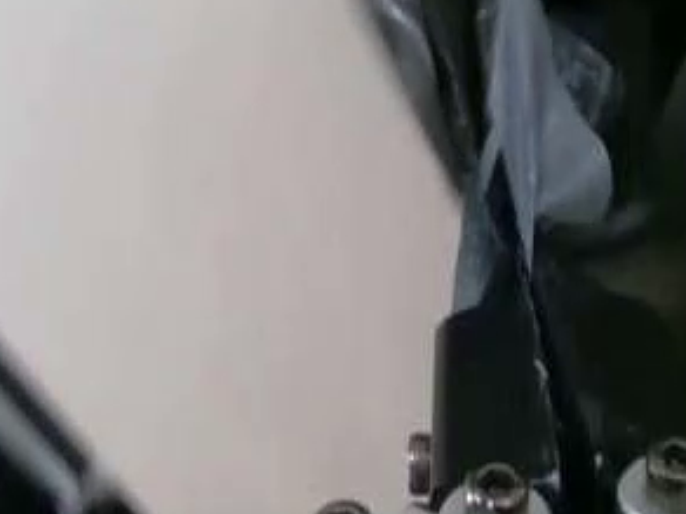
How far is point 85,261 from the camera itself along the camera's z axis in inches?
23.69

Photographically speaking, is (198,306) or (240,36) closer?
(240,36)

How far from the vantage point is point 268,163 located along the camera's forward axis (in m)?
0.490

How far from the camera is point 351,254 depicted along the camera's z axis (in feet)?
1.604

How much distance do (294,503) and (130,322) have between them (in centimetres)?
16.3

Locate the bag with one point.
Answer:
[513, 212]

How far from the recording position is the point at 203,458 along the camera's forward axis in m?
0.636

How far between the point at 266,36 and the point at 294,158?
58mm

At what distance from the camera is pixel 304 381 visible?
551 millimetres

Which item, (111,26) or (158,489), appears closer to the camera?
(111,26)

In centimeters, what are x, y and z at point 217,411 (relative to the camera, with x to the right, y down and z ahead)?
(-9.5, 9.0, 60.7)

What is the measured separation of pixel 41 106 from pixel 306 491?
0.280 meters

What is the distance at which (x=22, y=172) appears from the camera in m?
0.592

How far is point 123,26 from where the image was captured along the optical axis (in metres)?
0.498

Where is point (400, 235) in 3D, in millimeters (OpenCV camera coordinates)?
(36, -10, 464)

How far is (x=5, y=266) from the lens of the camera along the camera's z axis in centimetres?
64.7

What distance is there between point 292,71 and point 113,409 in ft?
1.035
